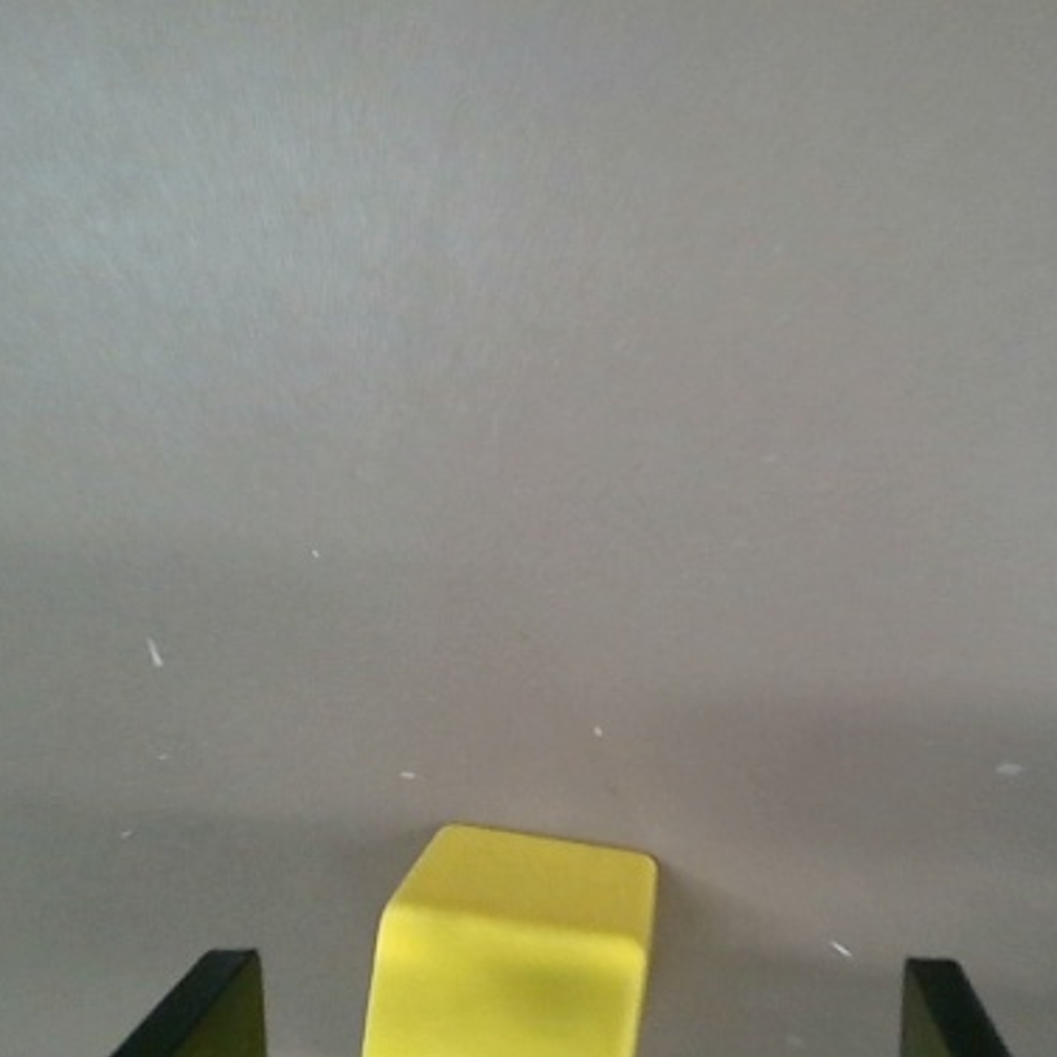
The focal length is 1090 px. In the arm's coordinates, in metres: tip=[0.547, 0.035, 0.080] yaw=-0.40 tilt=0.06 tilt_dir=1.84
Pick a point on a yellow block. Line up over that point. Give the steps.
Yellow block: pixel (518, 937)
Where the gripper would land: (627, 828)
Gap right in the image ≈ -0.018 m
Gap up in the image ≈ -0.009 m
Image right, in the arm's axes = (cos(yaw), sin(yaw)) = (cos(-0.40), sin(-0.40)) = (0.921, -0.389)
Image up, in the arm's axes = (-sin(yaw), cos(yaw)) = (0.389, 0.921)
Move = gap right * image right + gap up * image up = -0.018 * (0.921, -0.389) + (-0.009) * (0.389, 0.921) = (-0.020, -0.001) m
Goal = tip + move = (0.547, 0.035) + (-0.020, -0.001) = (0.527, 0.034) m
Distance to move = sqrt((-0.020)^2 + (-0.001)^2) = 0.02002 m
Lined up before the move (within 0.02 m)? 0.02002 >= 0.02, so no
